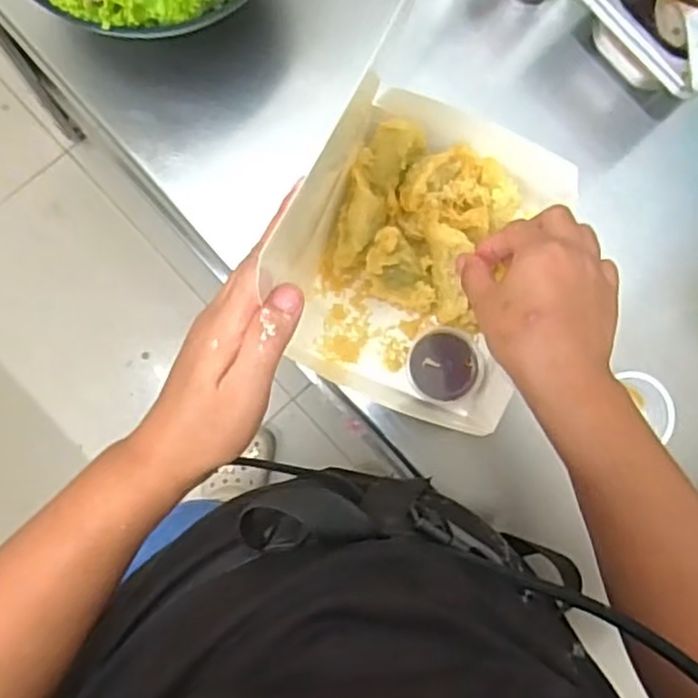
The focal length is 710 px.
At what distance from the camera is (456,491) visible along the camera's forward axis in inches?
22.67

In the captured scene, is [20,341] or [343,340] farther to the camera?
[20,341]

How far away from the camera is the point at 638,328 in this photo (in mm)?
556

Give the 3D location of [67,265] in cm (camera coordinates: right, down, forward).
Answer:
(-49.2, -14.6, 126.3)

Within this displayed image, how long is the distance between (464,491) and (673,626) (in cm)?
26.7

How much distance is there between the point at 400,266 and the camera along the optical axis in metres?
0.447

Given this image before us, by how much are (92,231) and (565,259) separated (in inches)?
41.75

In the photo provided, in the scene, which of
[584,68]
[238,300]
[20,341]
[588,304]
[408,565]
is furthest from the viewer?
[20,341]

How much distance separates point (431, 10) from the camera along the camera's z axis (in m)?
0.552

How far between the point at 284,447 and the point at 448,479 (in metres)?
0.691

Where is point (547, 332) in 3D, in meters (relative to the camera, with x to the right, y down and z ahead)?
(0.100, -0.008, 0.354)

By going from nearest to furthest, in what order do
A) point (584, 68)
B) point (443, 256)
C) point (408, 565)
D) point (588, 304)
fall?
point (408, 565) < point (588, 304) < point (443, 256) < point (584, 68)

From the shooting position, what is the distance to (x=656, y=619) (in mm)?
313

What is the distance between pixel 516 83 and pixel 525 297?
0.275 meters

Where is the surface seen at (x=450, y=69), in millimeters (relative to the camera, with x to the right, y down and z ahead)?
(82, -225, 573)

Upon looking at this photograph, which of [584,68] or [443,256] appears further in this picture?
[584,68]

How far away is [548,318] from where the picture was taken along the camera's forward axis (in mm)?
355

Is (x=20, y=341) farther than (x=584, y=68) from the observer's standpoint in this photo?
Yes

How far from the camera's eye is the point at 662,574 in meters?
0.318

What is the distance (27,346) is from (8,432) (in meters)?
0.154

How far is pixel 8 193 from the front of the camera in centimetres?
129.3

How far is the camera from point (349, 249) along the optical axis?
450 mm

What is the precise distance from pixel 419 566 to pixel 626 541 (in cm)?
11.1
